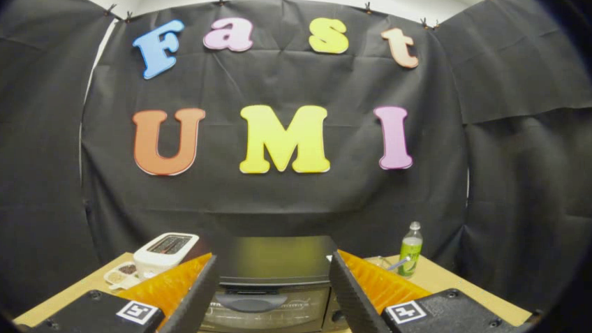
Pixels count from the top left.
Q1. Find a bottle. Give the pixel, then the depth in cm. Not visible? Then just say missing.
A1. (410,249), 55.2 cm

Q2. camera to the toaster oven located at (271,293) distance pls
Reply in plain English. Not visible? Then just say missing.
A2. In camera coordinates, the toaster oven located at (271,293) has a depth of 29.8 cm.

